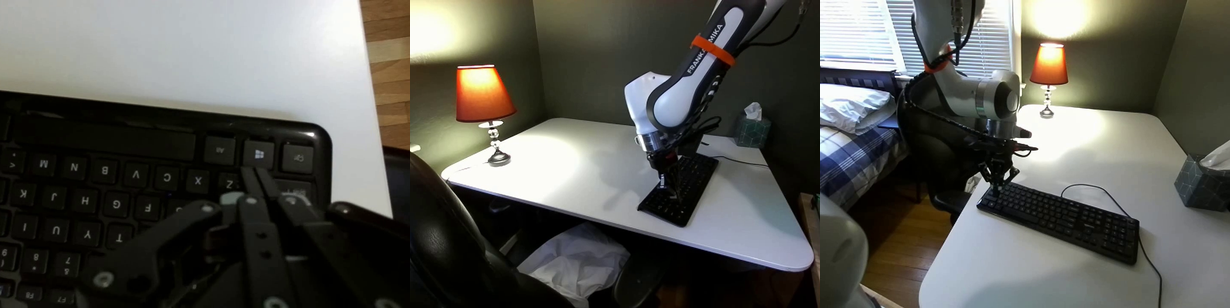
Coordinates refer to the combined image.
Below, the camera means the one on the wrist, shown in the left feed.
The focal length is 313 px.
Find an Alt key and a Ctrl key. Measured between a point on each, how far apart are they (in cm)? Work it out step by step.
Alt key: pixel (219, 150), depth: about 19.0 cm
Ctrl key: pixel (297, 158), depth: about 18.8 cm
Gap in the image plane: about 4.7 cm
Depth gap = 19.0 - 18.8 = 0.2 cm
Straight-line distance = sqrt(gap in the image plane^2 + depth gap^2) = sqrt(4.7^2 + 0.2^2) = 4.7 cm
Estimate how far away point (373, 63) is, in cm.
90.8
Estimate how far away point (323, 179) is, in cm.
18.9
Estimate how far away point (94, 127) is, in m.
0.194
